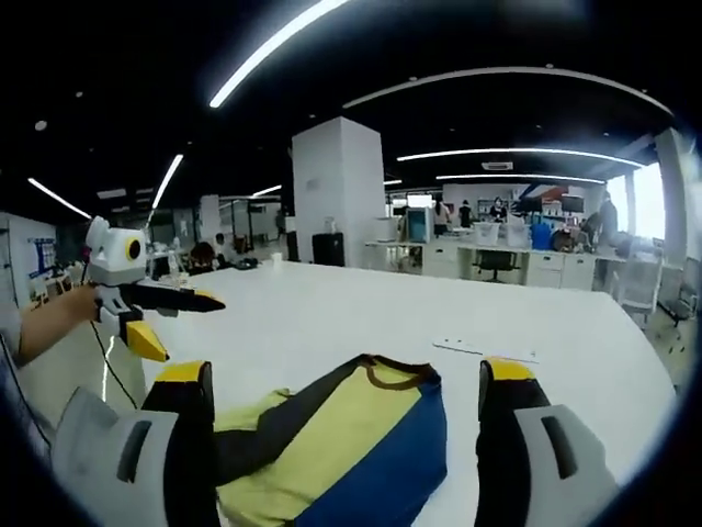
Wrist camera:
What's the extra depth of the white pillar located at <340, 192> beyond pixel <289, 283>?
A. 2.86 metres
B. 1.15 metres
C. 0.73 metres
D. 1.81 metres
D.
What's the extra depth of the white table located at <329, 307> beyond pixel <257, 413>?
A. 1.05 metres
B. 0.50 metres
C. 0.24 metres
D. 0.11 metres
B.
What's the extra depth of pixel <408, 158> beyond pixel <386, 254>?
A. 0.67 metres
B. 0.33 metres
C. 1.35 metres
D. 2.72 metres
C.
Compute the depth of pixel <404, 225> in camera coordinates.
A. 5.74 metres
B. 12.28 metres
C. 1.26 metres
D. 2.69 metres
D.
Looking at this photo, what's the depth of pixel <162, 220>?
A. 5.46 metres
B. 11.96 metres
A.
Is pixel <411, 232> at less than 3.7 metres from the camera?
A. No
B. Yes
B.
